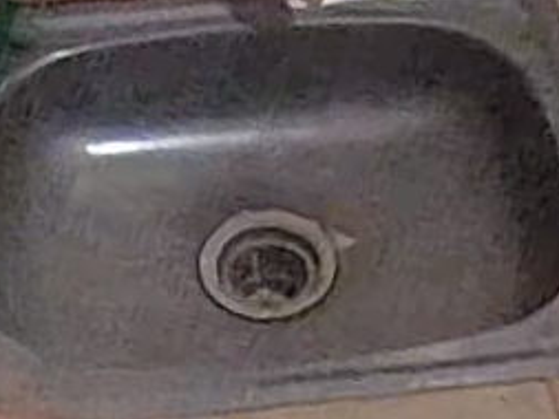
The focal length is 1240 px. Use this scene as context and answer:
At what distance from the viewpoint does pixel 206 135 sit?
1012mm

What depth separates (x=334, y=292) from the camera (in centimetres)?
98.1

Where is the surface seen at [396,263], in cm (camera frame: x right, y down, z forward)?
(9.1, 4.3, 97.4)

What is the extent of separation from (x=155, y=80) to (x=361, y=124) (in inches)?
6.69

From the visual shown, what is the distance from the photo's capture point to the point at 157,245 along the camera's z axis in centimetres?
98.2

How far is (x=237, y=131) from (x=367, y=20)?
13.7 cm

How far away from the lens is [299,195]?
39.49 inches

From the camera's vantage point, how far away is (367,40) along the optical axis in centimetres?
99.0

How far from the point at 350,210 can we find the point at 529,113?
0.16 metres

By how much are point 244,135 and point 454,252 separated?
0.637 ft

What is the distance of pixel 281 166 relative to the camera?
1.01 metres

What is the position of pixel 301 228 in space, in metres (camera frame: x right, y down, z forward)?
(0.017, 0.015, 0.997)

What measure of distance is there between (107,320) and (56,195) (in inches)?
4.44

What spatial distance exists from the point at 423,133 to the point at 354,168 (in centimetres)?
6.1

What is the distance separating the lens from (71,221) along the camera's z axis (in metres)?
0.97

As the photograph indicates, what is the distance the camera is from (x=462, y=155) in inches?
38.67

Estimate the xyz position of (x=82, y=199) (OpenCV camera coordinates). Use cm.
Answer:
(-15.7, -0.8, 98.2)

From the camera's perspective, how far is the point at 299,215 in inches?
39.33
